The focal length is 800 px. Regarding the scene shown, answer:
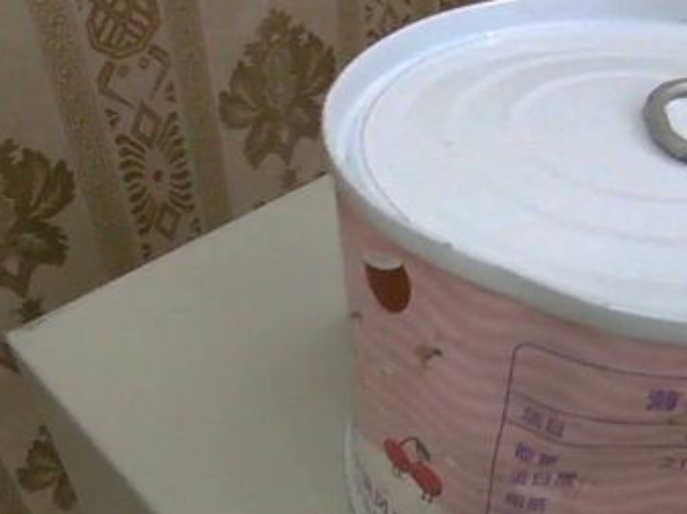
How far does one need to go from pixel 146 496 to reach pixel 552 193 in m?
0.08

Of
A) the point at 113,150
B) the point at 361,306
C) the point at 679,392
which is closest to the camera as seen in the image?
the point at 679,392

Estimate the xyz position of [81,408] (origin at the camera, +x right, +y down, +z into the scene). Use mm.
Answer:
(-48, 28, 143)

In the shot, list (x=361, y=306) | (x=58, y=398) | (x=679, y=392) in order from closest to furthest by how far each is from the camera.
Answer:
(x=679, y=392), (x=361, y=306), (x=58, y=398)

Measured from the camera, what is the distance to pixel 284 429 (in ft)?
0.45

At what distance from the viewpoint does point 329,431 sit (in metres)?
0.14

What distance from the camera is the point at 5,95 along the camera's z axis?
0.942ft

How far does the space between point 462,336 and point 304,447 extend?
0.07 metres

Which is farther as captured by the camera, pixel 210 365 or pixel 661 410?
pixel 210 365

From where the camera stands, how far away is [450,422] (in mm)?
84

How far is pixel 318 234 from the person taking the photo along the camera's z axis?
0.18 m

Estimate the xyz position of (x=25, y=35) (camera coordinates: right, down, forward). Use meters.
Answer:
(-0.112, -0.077, 0.284)

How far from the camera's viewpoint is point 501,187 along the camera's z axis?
83 millimetres

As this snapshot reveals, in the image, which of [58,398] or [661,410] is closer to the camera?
[661,410]

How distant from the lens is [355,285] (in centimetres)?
9.0

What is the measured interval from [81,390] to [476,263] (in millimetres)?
100

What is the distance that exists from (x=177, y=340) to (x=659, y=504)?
0.332 ft

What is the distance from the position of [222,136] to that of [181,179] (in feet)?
0.09

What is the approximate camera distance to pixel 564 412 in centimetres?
7.4

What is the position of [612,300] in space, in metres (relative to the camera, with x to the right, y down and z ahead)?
(0.023, 0.004, 0.068)

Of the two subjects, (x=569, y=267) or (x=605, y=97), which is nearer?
(x=569, y=267)

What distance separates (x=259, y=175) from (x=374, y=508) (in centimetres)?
29.1

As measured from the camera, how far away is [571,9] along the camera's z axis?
0.12m
